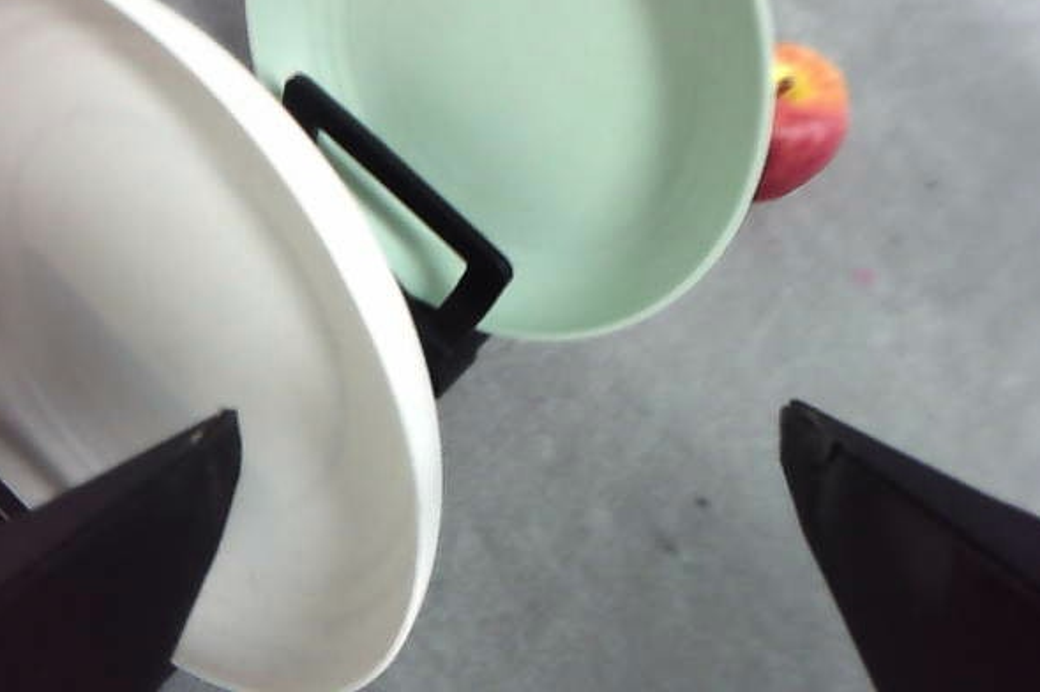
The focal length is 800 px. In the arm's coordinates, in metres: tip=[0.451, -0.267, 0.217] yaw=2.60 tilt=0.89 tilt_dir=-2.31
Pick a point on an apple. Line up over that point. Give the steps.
Apple: at (811, 92)
Where the gripper would land: (390, 609)
Gap right in the image ≈ 0.171 m
Gap up in the image ≈ 0.215 m
Image right, in the arm's axes = (cos(yaw), sin(yaw)) = (cos(2.60), sin(2.60)) = (-0.857, 0.516)
Image up, in the arm's axes = (-sin(yaw), cos(yaw)) = (-0.516, -0.857)
Move = gap right × image right + gap up × image up = 0.171 × (-0.857, 0.516) + 0.215 × (-0.516, -0.857) = (-0.257, -0.096) m
Goal = tip + move = (0.451, -0.267) + (-0.257, -0.096) = (0.194, -0.363) m
Distance to move = √((-0.257)² + (-0.096)²) = 0.274 m
Lined up already (within 0.02 m)? 0.274 ≥ 0.02, so no
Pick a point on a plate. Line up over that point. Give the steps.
Plate: at (156, 258)
Where the gripper would land: (390, 609)
Gap right in the image ≈ -0.076 m
Gap up in the image ≈ 0.068 m
Image right, in the arm's axes = (cos(yaw), sin(yaw)) = (cos(2.60), sin(2.60)) = (-0.857, 0.516)
Image up, in the arm's axes = (-sin(yaw), cos(yaw)) = (-0.516, -0.857)
Move = gap right × image right + gap up × image up = -0.076 × (-0.857, 0.516) + 0.068 × (-0.516, -0.857) = (0.030, -0.097) m
Goal = tip + move = (0.451, -0.267) + (0.030, -0.097) = (0.481, -0.364) m
Distance to move = √(0.030² + (-0.097)²) = 0.102 m
Lined up already (within 0.02 m)? 0.102 ≥ 0.02, so no
